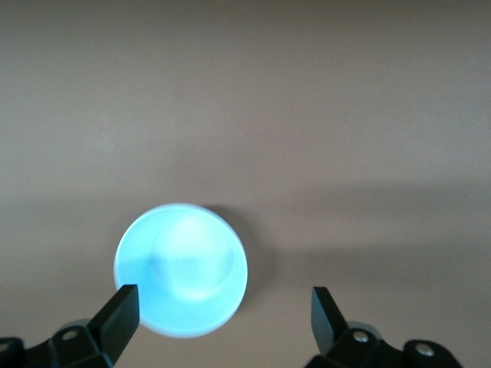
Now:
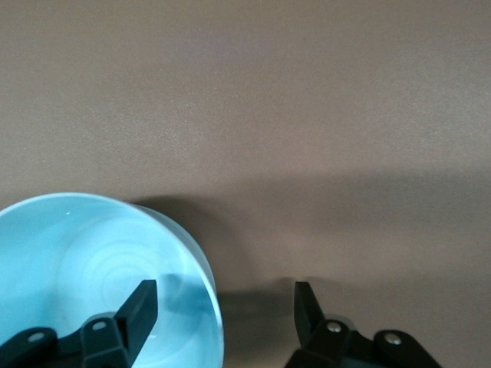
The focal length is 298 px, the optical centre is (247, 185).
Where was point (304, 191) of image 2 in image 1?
[287, 199]
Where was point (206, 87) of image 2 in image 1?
[237, 144]
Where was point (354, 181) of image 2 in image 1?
[312, 194]
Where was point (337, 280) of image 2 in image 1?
[303, 245]
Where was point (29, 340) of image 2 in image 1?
on the gripper
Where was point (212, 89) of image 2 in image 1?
[240, 146]
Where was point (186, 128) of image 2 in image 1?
[226, 166]
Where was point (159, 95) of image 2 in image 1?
[212, 148]
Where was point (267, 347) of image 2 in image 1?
[266, 280]
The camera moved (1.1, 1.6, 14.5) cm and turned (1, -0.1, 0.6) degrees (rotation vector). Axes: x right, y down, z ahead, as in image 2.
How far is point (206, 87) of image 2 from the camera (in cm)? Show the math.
Match in image 1: (237, 144)
Lens distortion: small
Without the rotation = (237, 144) rotated by (-1, 0.1, -0.6) degrees = (237, 149)
Shift in y = 149 - 87 = 62 px
Pixels from centre = 149 - 185 = -36 px
Depth = (focal length * move down - pixels from centre * move ahead) / shift = (298 * 1.6 - (-36) * 14.5) / 62 = (476.8 - (-522)) / 62 = 998.8 / 62 = 16.1 cm
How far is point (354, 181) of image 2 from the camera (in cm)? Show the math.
Match in image 1: (312, 194)
Lens distortion: small
Without the rotation = (312, 194) rotated by (-1, 0.1, -0.6) degrees = (313, 199)
Shift in x = 313 - 354 = -41 px
Pixels from centre = 313 - 247 = 66 px
Depth = (focal length * move right - pixels from centre * move ahead) / shift = (298 * 1.1 - 66 * 14.5) / (-41) = (327.8 - 957) / (-41) = -629.2 / (-41) = 15.3 cm
